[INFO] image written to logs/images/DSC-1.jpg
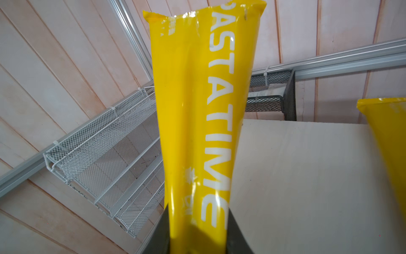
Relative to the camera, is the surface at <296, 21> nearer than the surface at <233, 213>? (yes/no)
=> no
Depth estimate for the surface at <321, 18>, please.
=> 26 centimeters.
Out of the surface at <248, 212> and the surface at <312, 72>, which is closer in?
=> Going with the surface at <248, 212>.
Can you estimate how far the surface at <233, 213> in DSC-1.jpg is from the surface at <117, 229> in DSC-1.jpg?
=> It's about 54 centimeters.
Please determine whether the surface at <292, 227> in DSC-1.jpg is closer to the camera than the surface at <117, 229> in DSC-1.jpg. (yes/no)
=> yes
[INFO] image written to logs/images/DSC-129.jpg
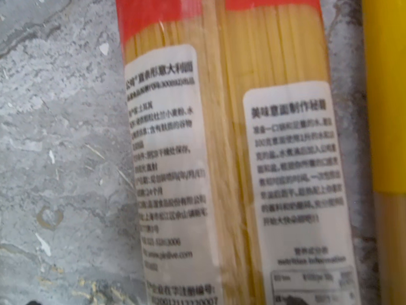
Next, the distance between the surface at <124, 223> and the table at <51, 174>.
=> Approximately 4 centimeters.
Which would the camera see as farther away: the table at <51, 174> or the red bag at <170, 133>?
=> The table lies farther out.
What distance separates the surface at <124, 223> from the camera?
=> I'd say 13 centimeters.
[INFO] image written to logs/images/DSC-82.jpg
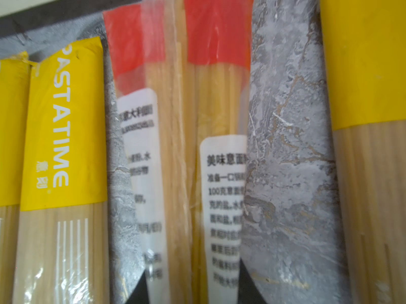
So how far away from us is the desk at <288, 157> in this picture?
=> Its depth is about 14 centimeters.
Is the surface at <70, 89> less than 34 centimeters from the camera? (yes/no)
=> yes
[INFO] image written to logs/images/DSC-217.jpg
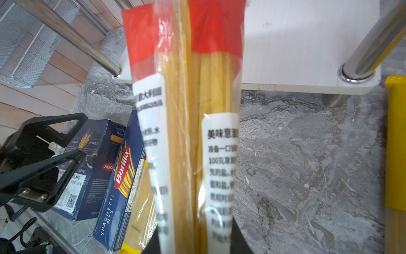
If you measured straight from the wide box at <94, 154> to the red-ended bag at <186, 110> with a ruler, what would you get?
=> 32 centimeters or so.
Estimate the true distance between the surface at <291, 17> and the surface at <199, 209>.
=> About 30 centimeters apart.
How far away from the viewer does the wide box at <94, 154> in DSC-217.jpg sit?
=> 30 centimeters from the camera.
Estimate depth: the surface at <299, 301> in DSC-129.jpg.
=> 10 centimeters or so.
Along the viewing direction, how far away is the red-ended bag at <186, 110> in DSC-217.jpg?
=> Roughly 6 centimeters from the viewpoint.
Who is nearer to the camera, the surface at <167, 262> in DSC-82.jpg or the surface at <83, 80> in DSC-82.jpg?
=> The surface at <167, 262> in DSC-82.jpg sits closer.
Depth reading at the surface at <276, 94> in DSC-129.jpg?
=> That's 10 centimeters.
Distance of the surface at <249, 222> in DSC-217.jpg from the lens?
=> 21 centimeters from the camera.
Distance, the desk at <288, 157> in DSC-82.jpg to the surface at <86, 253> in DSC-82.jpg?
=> Close to 17 centimeters.
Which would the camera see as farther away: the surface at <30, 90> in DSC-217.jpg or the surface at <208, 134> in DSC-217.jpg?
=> It's the surface at <30, 90> in DSC-217.jpg.
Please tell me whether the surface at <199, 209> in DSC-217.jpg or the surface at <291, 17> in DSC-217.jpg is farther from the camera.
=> the surface at <291, 17> in DSC-217.jpg
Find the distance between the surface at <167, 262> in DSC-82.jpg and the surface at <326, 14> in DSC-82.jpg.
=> Roughly 18 centimeters in a straight line.
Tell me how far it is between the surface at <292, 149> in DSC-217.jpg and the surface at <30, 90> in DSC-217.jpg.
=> ~82 centimeters
